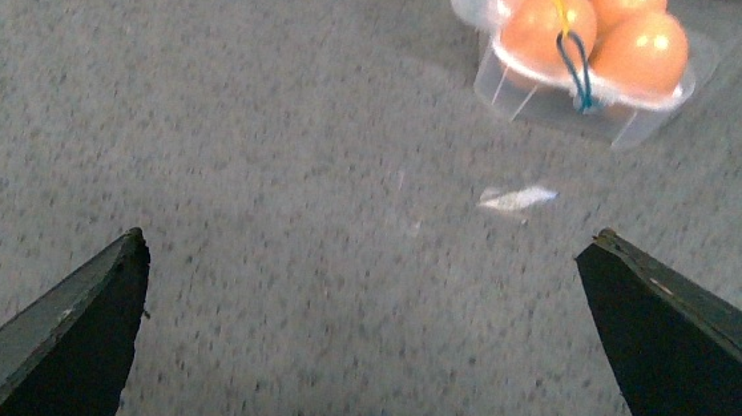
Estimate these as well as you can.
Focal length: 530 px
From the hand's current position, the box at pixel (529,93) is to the right.
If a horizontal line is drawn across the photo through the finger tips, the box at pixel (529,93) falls above it.
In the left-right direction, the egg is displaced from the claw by 14.3 cm right.
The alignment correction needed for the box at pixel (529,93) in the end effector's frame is 9.6 cm right and 4.1 cm down.
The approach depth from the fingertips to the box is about 15.8 cm.
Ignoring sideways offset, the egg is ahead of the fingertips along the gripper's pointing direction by 15.4 cm.
